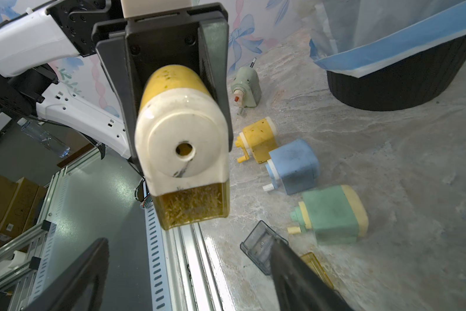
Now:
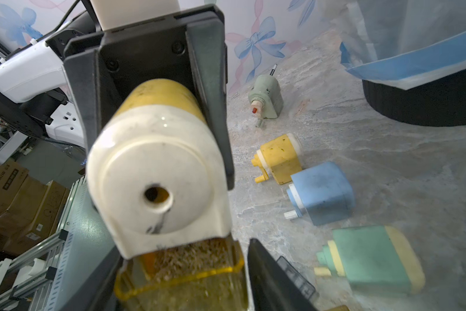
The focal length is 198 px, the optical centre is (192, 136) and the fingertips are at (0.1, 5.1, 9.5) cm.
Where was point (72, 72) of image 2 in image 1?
[104, 55]
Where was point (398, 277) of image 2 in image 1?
[350, 221]
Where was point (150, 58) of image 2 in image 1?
[166, 47]
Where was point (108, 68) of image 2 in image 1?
[131, 52]
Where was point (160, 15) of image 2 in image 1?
[174, 8]
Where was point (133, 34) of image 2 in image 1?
[155, 26]
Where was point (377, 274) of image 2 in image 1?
[335, 221]
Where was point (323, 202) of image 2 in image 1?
[295, 172]
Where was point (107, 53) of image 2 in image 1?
[132, 39]
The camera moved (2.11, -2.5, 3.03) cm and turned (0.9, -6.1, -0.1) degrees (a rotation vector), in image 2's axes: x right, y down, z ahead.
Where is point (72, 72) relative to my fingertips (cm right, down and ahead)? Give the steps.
Same point in image 1: (104, 55)
Lens distortion: small
Without the rotation = (104, 55) rotated by (-0.9, 6.1, 0.1) degrees = (129, 62)
Parallax in x = 129 - 72 = 57 px
Pixels from centre = 129 - 192 = -63 px
Depth = (focal length * move right - pixels from centre * move ahead) / parallax = (198 * 2.11 - (-63) * 3.03) / 57 = (417.78 - (-190.89)) / 57 = 608.67 / 57 = 10.7 cm
Right of the camera ≈ -6.5 cm
Down from the camera ≈ -3.2 cm
From the fingertips = (right, down, depth) - fingertips = (-6.5, -3.2, 10.7) - (0.1, 5.1, 9.5) = (-6.6, -8.3, 1.2) cm
Between the fingers? no
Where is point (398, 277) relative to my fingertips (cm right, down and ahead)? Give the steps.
Same point in image 1: (350, 221)
Lens distortion: small
Without the rotation = (350, 221) rotated by (-0.9, 6.1, 0.1) degrees = (389, 234)
Parallax in y = 234 - 277 = -43 px
Pixels from centre = 234 - 136 = 98 px
Depth = (focal length * move down - pixels from centre * move ahead) / parallax = (198 * (-2.5) - 98 * 3.03) / (-43) = (-495 - 296.94) / (-43) = -791.94 / (-43) = 18.4 cm
Right of the camera ≈ 19.3 cm
Down from the camera ≈ 12.3 cm
From the fingertips = (right, down, depth) - fingertips = (19.3, 12.3, 18.4) - (0.1, 5.1, 9.5) = (19.2, 7.2, 8.9) cm
Between the fingers? no
